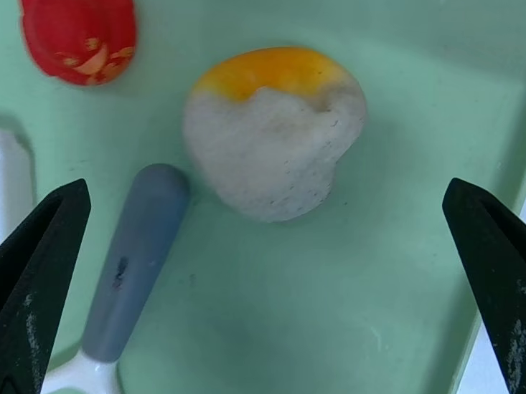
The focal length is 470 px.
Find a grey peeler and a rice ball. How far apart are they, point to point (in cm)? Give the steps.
Grey peeler: at (135, 262), depth: about 18.6 cm
Rice ball: at (273, 141), depth: about 14.8 cm
Difference in the image plane: about 6.6 cm
Depth difference = 18.6 - 14.8 = 3.8 cm
Distance = sqrt(difference in the image plane^2 + depth difference^2) = sqrt(6.6^2 + 3.8^2) = 7.6 cm
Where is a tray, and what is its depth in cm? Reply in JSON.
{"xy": [451, 354], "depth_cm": 18.5}
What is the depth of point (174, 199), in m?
0.184
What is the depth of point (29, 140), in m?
0.211
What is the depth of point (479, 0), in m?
0.180
